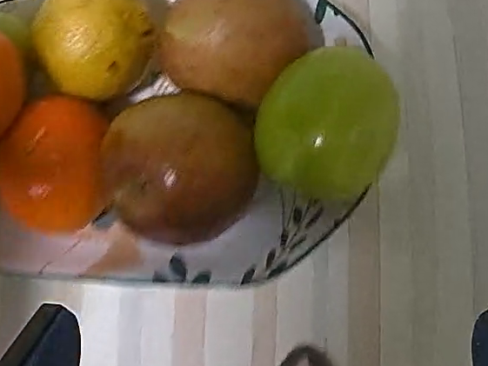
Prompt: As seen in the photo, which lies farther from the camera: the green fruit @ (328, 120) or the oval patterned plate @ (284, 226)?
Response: the oval patterned plate

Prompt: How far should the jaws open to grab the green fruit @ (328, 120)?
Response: roughly 5.2 cm

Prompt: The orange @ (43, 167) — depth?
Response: roughly 21.9 cm

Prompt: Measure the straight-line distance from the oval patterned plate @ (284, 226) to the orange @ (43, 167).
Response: roughly 11.1 cm

